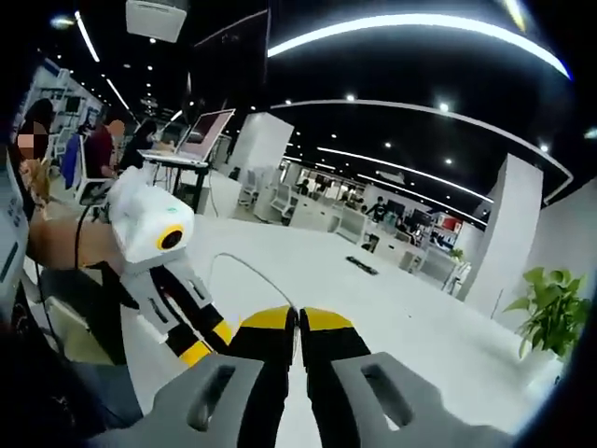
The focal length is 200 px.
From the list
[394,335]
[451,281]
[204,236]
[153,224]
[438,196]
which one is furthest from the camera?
[438,196]

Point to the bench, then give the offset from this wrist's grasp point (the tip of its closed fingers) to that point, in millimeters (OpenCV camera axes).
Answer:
[401, 317], offset (277, 206, 314)

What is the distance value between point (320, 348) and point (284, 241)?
0.702 meters

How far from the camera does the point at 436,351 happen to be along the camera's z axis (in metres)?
0.315

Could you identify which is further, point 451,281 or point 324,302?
point 451,281

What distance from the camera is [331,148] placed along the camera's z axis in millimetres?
4790

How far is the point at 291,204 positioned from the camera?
353.0cm

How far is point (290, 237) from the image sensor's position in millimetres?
847

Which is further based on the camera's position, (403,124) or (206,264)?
(403,124)

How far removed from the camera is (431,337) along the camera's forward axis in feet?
1.224

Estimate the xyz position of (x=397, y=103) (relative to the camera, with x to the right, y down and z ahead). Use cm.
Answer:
(151.9, -180.2, 228.2)

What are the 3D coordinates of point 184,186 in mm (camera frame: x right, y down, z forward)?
(-1188, -388, 1819)

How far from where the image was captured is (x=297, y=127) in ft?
16.347

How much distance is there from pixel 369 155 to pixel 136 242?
504.7cm

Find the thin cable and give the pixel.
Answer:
(250,267)

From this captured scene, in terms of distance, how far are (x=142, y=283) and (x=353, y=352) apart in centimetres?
17.0

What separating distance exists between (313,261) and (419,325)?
0.404m

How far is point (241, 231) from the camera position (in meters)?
0.686

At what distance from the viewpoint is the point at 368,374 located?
0.050 meters
